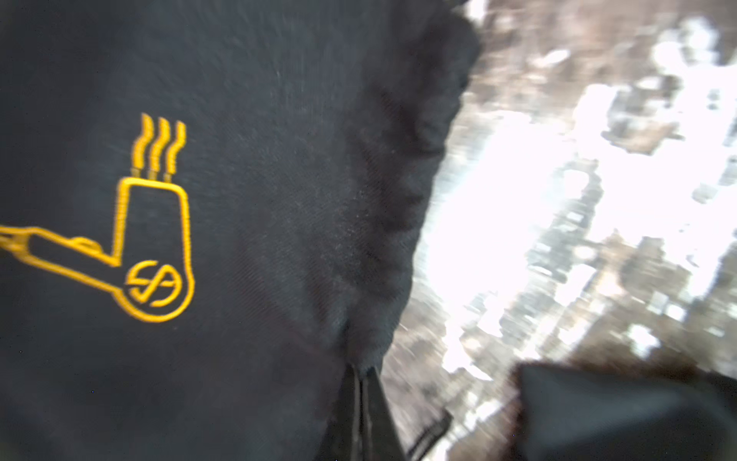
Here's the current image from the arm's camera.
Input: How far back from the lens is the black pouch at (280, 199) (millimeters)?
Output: approx. 108mm
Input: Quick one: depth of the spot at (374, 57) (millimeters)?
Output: approx. 97mm
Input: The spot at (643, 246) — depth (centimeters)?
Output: approx. 14.0cm
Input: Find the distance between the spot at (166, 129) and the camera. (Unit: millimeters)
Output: approx. 98mm
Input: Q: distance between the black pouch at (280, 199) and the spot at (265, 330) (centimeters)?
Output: approx. 5.8cm
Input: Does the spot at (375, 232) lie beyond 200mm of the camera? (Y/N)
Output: N
